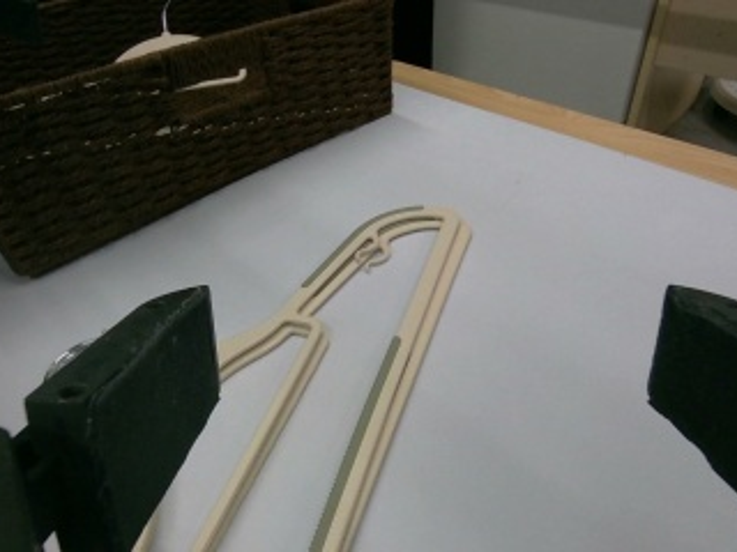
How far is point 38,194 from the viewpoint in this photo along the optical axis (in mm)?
349

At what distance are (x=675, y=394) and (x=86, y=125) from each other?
38.2 cm

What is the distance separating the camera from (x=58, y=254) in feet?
1.234

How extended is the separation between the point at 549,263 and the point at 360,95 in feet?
0.874

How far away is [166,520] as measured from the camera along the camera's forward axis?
0.762 ft

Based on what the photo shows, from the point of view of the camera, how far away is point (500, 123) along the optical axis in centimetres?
50.0

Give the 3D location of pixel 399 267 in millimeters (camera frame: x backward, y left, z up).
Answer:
(-351, -22, 6)

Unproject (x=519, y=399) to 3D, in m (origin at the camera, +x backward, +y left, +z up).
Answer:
(-0.262, -0.080, -0.065)

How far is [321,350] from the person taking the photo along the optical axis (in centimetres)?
30.0

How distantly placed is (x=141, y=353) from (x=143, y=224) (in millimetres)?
381

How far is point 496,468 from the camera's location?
9.25 inches

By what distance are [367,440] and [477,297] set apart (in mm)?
122

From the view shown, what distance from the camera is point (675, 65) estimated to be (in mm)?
1260

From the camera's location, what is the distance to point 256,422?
26.8cm

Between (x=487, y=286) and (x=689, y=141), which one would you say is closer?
(x=487, y=286)

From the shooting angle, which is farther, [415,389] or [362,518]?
[415,389]
